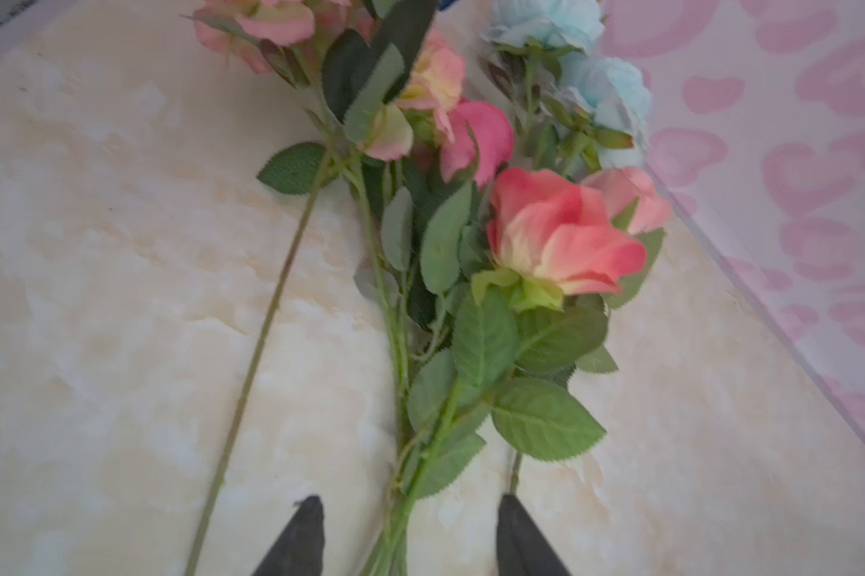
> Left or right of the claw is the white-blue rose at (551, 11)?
Looks like right.
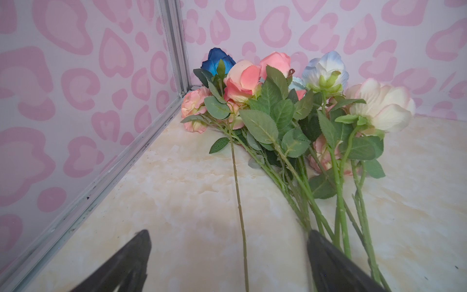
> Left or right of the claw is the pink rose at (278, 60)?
Looks like right.
